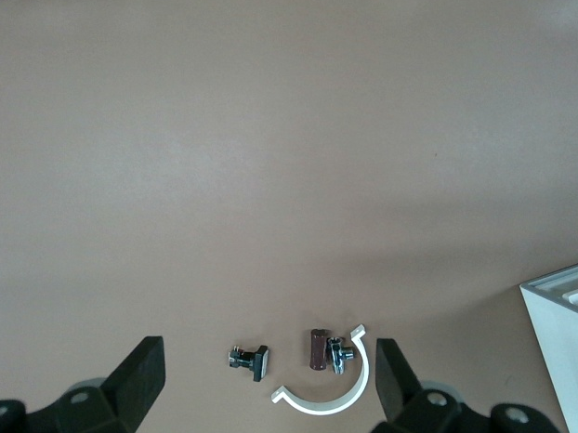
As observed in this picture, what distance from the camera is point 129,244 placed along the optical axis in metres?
0.609

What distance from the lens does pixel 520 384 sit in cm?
60.4

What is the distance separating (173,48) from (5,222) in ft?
1.343

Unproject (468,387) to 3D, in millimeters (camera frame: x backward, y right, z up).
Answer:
(-608, 310, -294)

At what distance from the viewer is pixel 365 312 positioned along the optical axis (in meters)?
0.603

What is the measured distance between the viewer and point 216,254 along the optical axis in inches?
23.82

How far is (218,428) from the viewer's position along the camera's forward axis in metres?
0.631

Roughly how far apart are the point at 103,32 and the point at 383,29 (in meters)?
0.444

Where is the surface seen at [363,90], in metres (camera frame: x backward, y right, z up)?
(-0.572, 0.119, 0.200)

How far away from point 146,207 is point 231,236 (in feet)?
0.494

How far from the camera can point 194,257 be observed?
607mm

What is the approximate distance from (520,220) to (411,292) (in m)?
0.213

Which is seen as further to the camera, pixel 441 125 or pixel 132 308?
pixel 132 308

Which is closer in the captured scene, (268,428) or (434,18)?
(434,18)

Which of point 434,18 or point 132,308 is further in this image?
point 132,308

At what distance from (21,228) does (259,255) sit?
0.409m

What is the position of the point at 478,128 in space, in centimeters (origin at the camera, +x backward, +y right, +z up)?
(-57.0, 30.2, 14.0)

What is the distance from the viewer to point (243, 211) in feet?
1.958

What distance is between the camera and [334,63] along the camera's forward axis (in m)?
0.570

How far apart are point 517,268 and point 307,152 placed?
397 millimetres

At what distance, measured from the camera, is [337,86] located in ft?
1.879
